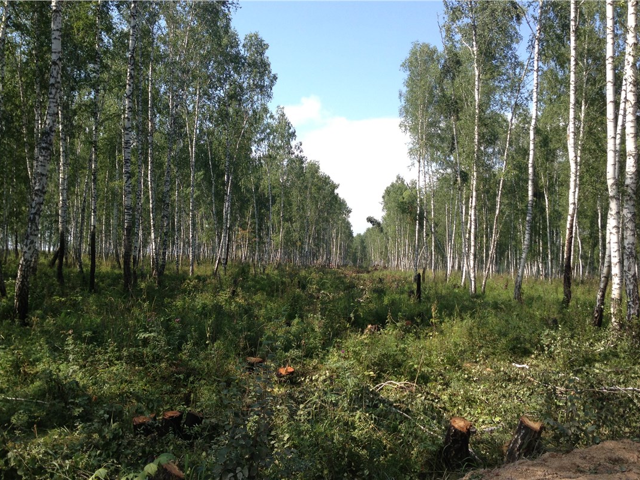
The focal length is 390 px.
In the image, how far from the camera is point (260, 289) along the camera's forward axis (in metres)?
13.9

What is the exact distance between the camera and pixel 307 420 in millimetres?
5354

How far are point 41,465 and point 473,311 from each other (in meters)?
10.7

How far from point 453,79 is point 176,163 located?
50.6ft

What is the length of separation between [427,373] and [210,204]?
25488mm

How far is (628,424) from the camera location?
5.02m

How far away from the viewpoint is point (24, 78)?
1417cm

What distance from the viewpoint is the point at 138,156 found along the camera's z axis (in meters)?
15.3

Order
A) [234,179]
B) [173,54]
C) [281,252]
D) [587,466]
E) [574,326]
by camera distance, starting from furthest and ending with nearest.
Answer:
[281,252], [234,179], [173,54], [574,326], [587,466]

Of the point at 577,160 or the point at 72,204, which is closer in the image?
the point at 577,160

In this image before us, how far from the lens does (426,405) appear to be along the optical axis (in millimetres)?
5867

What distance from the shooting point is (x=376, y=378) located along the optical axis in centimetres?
741

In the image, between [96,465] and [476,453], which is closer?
[96,465]

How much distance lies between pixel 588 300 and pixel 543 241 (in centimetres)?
2652

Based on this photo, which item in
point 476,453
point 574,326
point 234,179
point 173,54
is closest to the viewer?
point 476,453

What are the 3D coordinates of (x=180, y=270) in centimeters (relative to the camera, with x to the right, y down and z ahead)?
(-711, 155, 1990)

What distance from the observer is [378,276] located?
83.8ft

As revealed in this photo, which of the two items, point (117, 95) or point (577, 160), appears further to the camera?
point (117, 95)

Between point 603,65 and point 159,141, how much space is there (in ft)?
80.8

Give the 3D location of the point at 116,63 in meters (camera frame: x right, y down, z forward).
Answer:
(-9.63, -8.33, 18.36)

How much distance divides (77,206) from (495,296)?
22155 mm

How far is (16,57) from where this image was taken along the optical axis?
13.7m

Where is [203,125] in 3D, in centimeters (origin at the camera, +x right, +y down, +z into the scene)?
(-715, -701, 2382)
